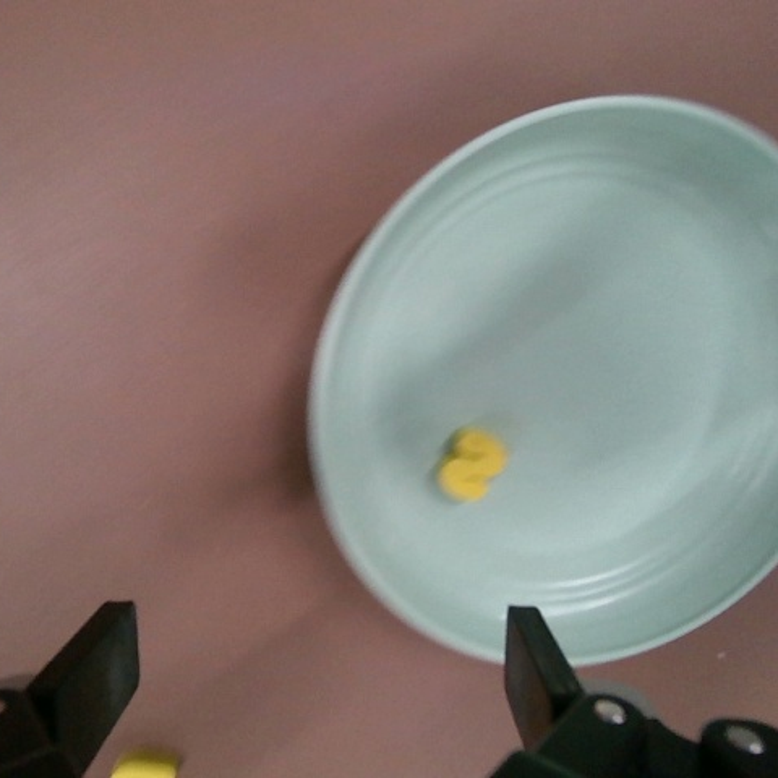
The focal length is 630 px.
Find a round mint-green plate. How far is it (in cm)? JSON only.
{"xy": [689, 211], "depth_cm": 21.9}
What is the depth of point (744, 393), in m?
0.241
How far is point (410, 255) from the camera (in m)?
0.207
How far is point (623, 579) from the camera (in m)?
0.251
